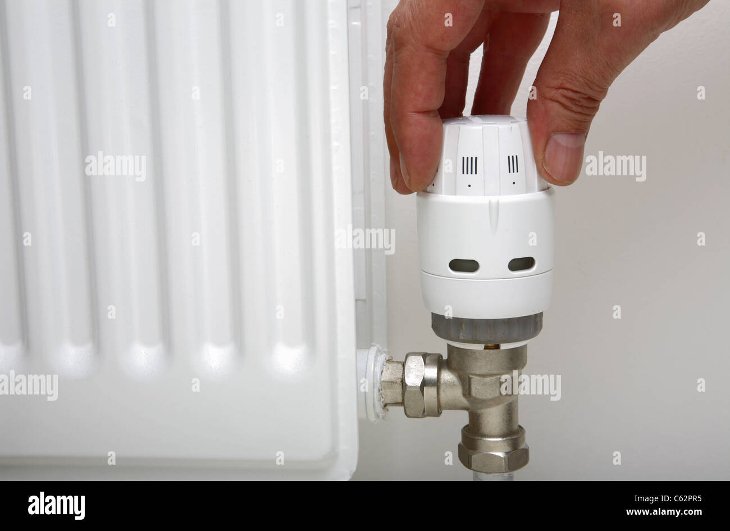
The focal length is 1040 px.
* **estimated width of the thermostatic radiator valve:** 46 mm
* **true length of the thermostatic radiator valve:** 125 mm
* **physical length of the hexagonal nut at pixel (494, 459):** 27 mm
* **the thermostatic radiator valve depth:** 365 mm
